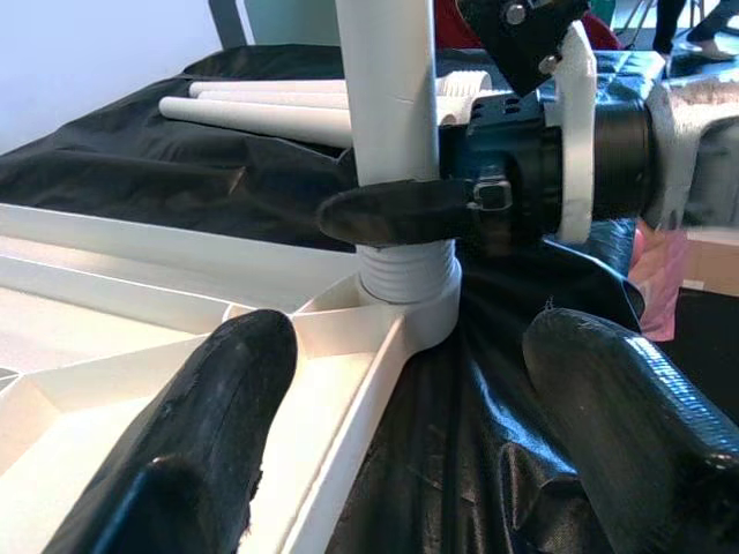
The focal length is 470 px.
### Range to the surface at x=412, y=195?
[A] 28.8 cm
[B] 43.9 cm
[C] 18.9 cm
C

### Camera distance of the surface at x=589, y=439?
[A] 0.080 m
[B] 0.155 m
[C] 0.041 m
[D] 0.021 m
A

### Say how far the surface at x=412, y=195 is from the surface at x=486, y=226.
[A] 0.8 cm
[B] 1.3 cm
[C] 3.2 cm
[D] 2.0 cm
C

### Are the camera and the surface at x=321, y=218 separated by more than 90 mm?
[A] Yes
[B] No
A

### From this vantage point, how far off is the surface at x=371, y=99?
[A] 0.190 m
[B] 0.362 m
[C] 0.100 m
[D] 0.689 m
A

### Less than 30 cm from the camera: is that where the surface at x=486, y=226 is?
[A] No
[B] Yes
B

